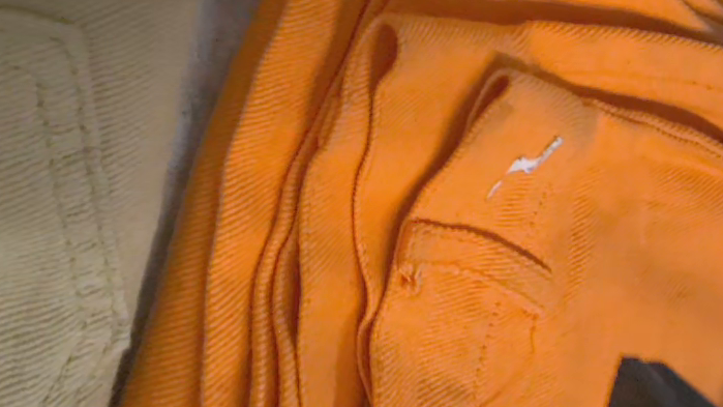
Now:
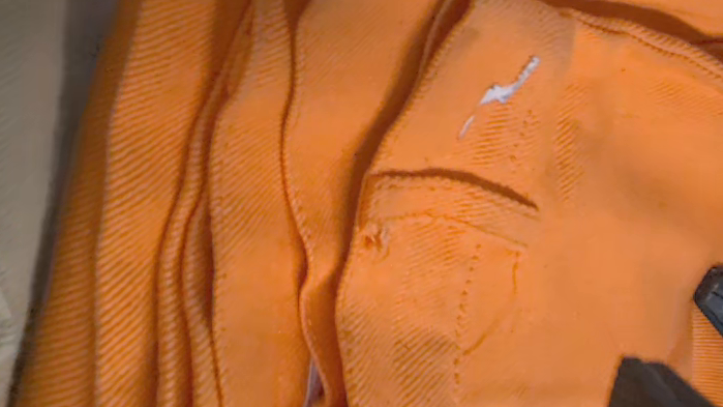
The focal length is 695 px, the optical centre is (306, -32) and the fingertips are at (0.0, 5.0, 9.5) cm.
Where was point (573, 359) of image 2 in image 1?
out of view
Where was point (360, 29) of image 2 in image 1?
[424, 98]
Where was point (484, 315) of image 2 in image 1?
[502, 371]
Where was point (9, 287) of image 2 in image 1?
[127, 292]
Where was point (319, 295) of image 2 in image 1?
[367, 329]
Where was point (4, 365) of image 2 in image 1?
[117, 358]
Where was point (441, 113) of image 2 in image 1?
[474, 175]
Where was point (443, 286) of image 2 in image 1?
[465, 336]
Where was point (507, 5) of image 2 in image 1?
[538, 89]
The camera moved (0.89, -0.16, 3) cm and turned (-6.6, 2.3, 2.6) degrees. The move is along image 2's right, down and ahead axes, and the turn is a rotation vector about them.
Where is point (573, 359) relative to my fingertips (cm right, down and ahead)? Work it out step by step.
Same point in image 1: out of view, so can't triangulate
Estimated depth ~ 20.5 cm
Right of the camera ~ 7.9 cm
Down from the camera ~ 10.8 cm
Offset = (right, down, depth) - fingertips = (7.9, 10.8, 20.5) - (0.0, 5.0, 9.5) = (7.9, 5.8, 11.0) cm
If I closed now, would that point be between the fingertips? no
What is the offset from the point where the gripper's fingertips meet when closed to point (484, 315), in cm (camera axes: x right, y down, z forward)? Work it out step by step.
Same point in image 1: (502, 371)
Lens distortion: small, but non-square pixels can throw off triangulation
Estimated depth ~ 17.9 cm
Right of the camera ~ 4.6 cm
Down from the camera ~ 8.4 cm
Offset = (right, down, depth) - fingertips = (4.6, 8.4, 17.9) - (0.0, 5.0, 9.5) = (4.6, 3.4, 8.4) cm
If I closed now, would that point be between the fingertips? no
